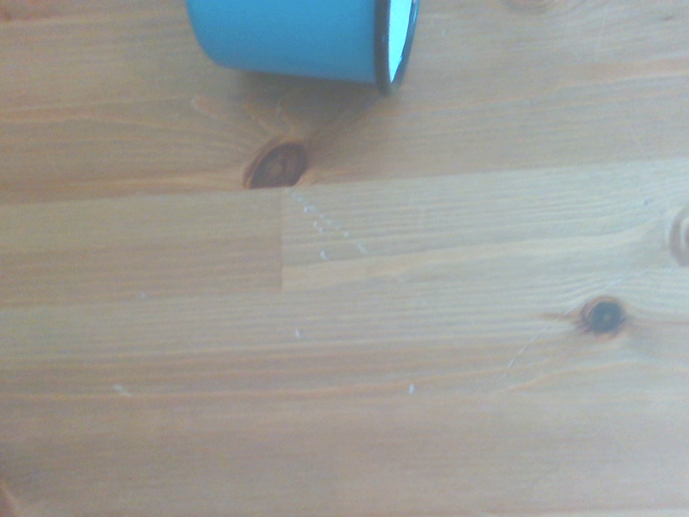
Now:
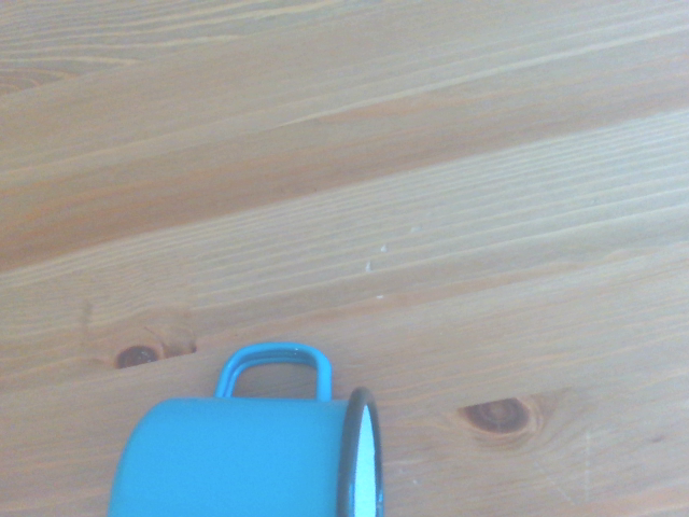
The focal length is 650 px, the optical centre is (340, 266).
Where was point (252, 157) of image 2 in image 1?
out of view
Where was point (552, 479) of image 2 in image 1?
[568, 41]
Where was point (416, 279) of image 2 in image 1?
out of view
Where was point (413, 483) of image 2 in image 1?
[442, 33]
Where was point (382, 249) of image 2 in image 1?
out of view
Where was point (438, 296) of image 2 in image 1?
out of view
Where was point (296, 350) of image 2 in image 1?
out of view
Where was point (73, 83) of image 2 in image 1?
out of view
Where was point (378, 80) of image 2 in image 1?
out of view
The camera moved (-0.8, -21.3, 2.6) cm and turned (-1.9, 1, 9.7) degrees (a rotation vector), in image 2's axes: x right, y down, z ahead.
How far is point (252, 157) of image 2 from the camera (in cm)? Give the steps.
Same point in image 1: out of view, so can't triangulate
Depth ≈ 29.6 cm
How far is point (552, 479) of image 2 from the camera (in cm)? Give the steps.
Same point in image 1: (568, 41)
Lens distortion: small
Without the rotation = (568, 41) rotated by (1.9, -1, -9.7) degrees = (515, -17)
Parallax in y = -17 − 479 = -496 px
Pixels from centre = -17 − 266 = -283 px
Depth = (focal length × move down − pixels from centre × move ahead) / parallax = (650 × (-21.3) − (-283) × 2.6) / (-496) = (-13845 − (-735.8)) / (-496) = -13109.2 / (-496) = 26.4 cm
